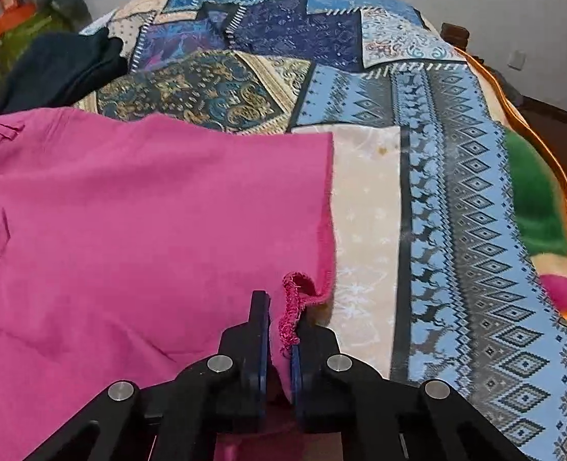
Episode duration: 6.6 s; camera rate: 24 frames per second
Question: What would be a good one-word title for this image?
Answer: Fabric

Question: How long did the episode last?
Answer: The episode lasted 6.6 seconds.

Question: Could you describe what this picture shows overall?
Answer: A black two-fingered gripper reaches over a large piece of plain pink cloth with its edge bunched up near the fingertips. The cloth lies on a patterned, patchwork-style cover in blue, cream and other colours. A dark piece of fabric sits at the upper left, and something green and orange shows at the right edge.

Question: For this photo, is the quilt near column 436, row 193 or the spot at pixel column 333, row 288 closer to the camera?
Answer: spot at pixel column 333, row 288

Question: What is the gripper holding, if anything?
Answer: The edge of a pink cloth

Question: What distance separates the spot at pixel column 449, row 394 from the camera? (Unit: inches) Number only.
Answer: 2.5

